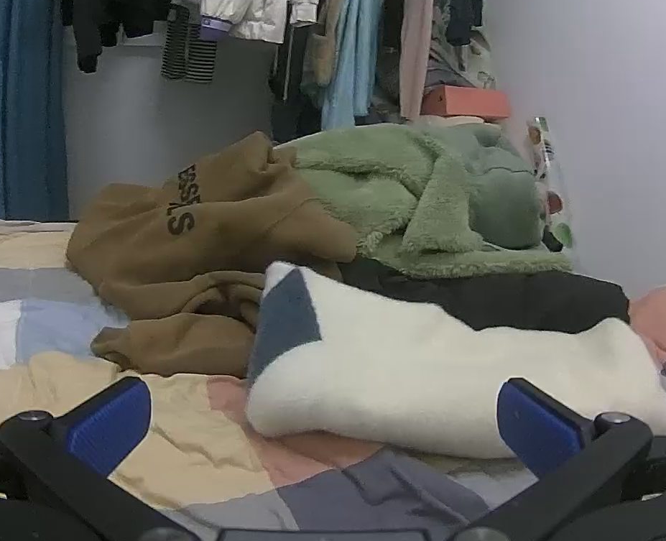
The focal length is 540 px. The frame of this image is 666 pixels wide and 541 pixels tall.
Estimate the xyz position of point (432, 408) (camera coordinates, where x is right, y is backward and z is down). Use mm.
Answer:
(97, -511, 134)

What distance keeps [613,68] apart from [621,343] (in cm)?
172.7

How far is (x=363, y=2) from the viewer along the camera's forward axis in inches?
71.91

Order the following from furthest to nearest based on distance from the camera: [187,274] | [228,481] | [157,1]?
[157,1] → [187,274] → [228,481]

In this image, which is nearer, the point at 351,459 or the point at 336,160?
the point at 351,459

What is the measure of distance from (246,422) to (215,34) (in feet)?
4.677

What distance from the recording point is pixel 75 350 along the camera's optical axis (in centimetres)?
65.2

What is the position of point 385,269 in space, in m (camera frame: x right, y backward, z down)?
(0.086, -0.889, -0.003)

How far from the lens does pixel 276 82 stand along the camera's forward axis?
197.4 cm

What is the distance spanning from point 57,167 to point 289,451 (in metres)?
2.492

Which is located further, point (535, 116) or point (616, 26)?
point (535, 116)

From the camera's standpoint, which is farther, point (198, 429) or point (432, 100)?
point (432, 100)

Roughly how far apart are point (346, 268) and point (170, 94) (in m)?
2.113

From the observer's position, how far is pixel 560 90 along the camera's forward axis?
6.939 ft

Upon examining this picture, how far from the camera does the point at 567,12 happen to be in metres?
2.012

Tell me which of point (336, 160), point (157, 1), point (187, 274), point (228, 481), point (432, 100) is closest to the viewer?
point (228, 481)

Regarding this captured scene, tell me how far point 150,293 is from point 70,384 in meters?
0.205

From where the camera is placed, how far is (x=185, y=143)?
2.687 m

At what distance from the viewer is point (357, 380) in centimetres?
51.8

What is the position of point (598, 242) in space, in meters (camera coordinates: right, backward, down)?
(1.080, -2.021, -0.112)

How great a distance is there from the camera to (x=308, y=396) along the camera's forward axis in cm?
49.9

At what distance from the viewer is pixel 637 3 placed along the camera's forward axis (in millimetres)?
1691

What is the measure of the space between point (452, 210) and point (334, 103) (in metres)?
1.146
